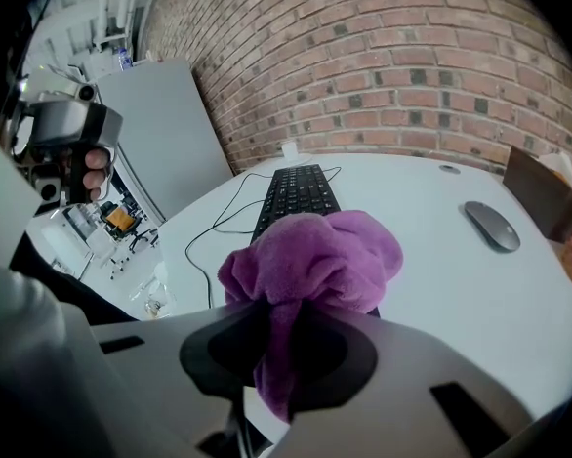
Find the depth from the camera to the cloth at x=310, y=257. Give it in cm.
10.3
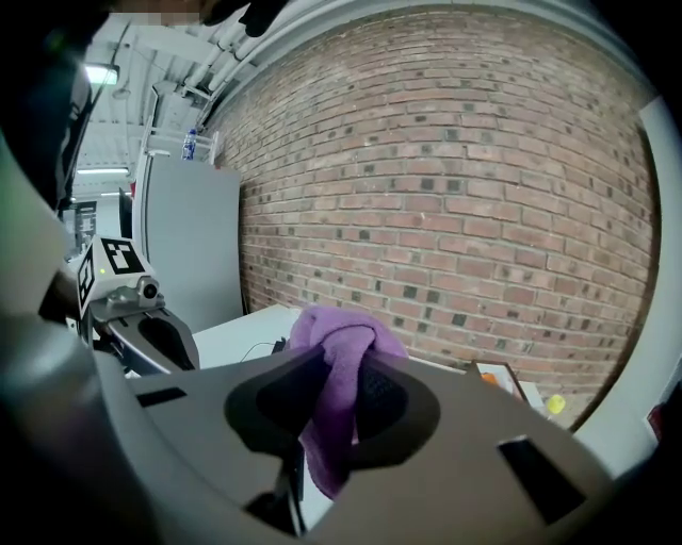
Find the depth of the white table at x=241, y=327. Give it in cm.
59.9
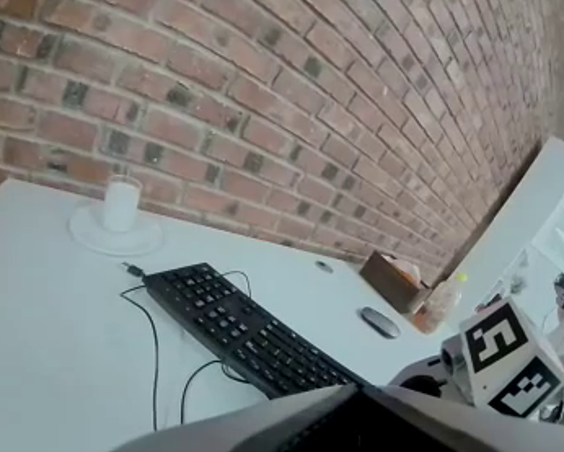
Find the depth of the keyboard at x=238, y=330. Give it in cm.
31.0
